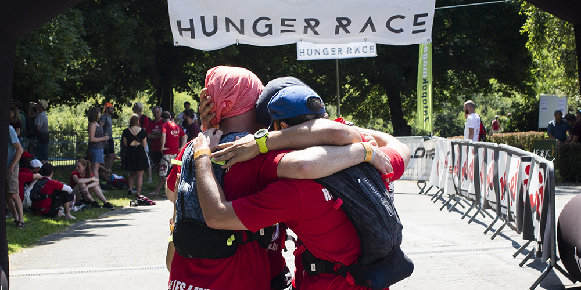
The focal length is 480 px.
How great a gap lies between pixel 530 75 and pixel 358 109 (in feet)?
35.1

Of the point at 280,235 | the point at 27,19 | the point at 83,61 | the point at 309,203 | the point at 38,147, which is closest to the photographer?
the point at 309,203

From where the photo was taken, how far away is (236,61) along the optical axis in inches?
803

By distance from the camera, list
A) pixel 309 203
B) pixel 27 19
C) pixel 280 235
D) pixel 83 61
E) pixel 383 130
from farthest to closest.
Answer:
pixel 383 130 > pixel 83 61 > pixel 27 19 > pixel 280 235 > pixel 309 203

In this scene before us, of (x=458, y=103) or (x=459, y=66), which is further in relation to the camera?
(x=458, y=103)

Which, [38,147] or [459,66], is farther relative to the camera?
[459,66]

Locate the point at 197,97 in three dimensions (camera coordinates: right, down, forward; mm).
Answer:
(-4726, -2415, 24688)

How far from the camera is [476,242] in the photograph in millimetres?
6129

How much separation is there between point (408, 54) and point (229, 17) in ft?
68.1

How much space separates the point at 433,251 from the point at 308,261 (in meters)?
4.12

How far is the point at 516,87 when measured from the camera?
26188mm

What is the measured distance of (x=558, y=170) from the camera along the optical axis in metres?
13.2

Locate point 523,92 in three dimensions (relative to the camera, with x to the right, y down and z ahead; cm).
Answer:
(1278, -289, 2658)

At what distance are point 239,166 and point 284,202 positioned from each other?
0.30m

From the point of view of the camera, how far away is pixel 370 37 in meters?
4.71

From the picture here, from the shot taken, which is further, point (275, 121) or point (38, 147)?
point (38, 147)

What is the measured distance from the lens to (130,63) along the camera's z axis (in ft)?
58.8

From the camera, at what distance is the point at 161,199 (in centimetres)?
1086

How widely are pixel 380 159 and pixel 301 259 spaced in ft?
1.78

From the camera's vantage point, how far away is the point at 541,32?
16297 millimetres

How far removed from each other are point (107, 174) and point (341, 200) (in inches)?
467

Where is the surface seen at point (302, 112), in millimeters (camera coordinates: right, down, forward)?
(49, -135, 1995)

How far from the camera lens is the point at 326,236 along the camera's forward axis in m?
1.90
